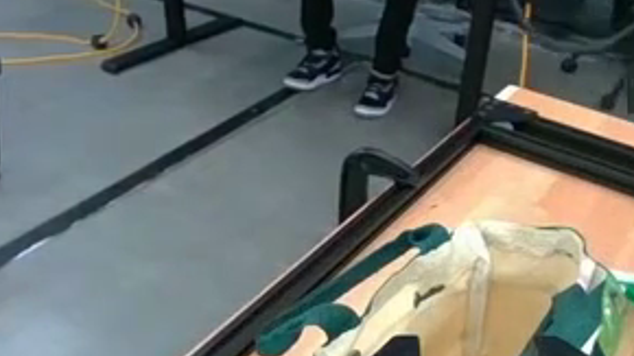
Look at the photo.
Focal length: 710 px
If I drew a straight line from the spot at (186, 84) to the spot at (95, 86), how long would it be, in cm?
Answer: 34.7 centimetres or so.
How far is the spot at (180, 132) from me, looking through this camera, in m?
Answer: Estimated at 2.626 metres.
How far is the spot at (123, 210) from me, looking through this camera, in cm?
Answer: 219.3 centimetres or so.
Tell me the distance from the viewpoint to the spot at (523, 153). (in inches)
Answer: Somewhere near 30.8 inches.
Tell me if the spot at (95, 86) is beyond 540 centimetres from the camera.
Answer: No.
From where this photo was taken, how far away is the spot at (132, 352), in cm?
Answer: 168.4 centimetres.
